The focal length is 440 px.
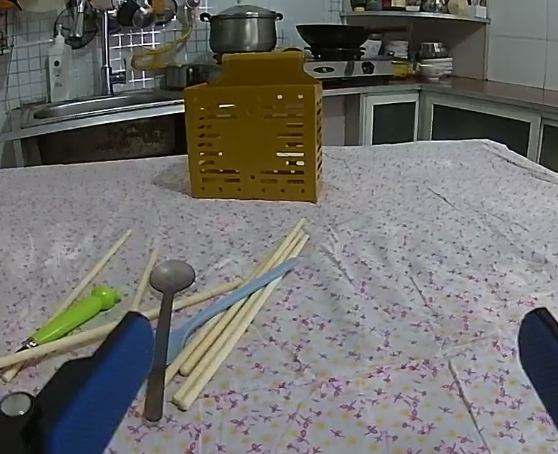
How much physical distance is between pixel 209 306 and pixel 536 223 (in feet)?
1.087

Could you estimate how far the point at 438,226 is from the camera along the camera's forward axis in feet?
1.342

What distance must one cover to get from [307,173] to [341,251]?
13.6 centimetres

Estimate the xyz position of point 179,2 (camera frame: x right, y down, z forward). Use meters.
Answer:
(-0.428, -0.896, 1.601)

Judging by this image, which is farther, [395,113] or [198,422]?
[395,113]

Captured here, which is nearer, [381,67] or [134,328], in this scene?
[134,328]

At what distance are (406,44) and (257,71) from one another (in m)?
1.870

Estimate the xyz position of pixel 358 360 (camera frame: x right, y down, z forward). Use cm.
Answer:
(4.5, 7.9, 24.8)

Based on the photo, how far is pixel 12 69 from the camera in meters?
1.372

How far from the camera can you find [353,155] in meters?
0.660

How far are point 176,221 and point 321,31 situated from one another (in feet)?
4.609

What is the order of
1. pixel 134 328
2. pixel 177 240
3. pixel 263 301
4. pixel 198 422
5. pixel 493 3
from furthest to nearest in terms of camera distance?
pixel 493 3 → pixel 177 240 → pixel 263 301 → pixel 198 422 → pixel 134 328

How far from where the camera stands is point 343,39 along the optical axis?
5.339 feet

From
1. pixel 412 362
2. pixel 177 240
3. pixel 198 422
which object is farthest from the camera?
pixel 177 240

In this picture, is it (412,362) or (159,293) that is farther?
(159,293)

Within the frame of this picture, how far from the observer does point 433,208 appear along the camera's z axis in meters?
0.459

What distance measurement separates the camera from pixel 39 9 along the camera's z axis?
1240mm

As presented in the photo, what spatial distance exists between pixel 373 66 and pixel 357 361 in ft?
5.057

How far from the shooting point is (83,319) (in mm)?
288

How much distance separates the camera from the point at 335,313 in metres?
0.297

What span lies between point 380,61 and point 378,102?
19.1 cm

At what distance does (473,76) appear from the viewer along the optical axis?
6.684 feet

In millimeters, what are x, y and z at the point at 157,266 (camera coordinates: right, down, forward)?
(-97, 33, 343)
